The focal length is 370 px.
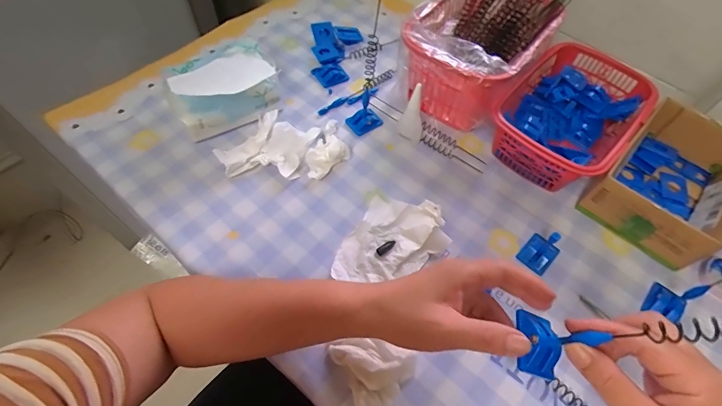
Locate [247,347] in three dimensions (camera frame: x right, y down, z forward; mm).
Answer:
(-98, 124, 321)

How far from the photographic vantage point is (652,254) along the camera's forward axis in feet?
1.40

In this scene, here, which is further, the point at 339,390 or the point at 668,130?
the point at 668,130

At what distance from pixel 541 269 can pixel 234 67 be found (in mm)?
448

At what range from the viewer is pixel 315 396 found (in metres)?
0.35

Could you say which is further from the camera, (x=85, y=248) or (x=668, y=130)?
(x=85, y=248)

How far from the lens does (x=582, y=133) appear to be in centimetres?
52.1

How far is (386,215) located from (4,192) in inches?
51.90

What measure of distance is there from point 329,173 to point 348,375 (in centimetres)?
23.8

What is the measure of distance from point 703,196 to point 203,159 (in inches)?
24.90

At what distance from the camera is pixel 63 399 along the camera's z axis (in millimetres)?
225

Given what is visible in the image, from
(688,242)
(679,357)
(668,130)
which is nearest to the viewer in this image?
(679,357)

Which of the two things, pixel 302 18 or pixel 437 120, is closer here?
pixel 437 120

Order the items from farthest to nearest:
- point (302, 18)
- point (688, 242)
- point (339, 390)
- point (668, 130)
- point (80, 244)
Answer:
point (80, 244), point (302, 18), point (668, 130), point (688, 242), point (339, 390)

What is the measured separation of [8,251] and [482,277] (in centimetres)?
158.3

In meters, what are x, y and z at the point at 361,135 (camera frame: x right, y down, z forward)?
(0.001, -0.094, 0.522)

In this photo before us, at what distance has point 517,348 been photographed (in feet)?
0.83

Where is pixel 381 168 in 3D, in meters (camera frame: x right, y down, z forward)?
(0.027, -0.045, 0.489)

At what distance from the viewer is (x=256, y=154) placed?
48.1cm

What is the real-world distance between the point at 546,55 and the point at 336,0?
0.38 metres

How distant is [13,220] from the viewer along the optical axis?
4.029 ft

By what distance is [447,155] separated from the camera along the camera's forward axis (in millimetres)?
505

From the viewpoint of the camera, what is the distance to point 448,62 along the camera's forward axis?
1.422ft
